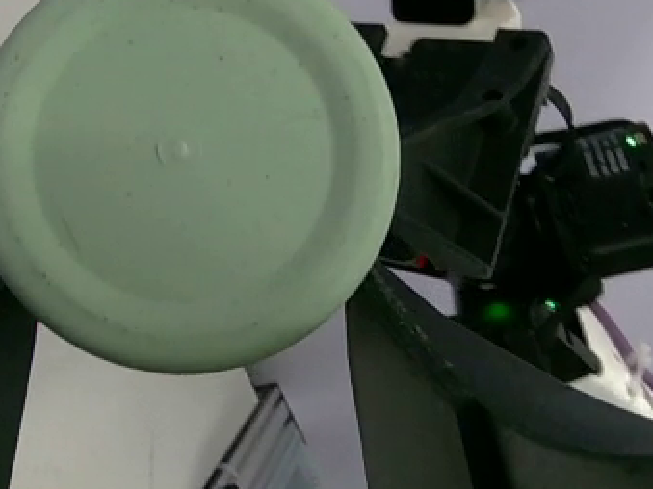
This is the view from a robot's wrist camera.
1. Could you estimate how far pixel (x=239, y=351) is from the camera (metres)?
0.104
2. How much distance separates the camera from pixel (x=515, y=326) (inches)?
16.0
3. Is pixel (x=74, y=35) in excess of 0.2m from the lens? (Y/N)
N
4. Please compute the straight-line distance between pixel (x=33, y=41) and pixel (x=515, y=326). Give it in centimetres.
34.1
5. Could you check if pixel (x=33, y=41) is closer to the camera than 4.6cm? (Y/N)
N
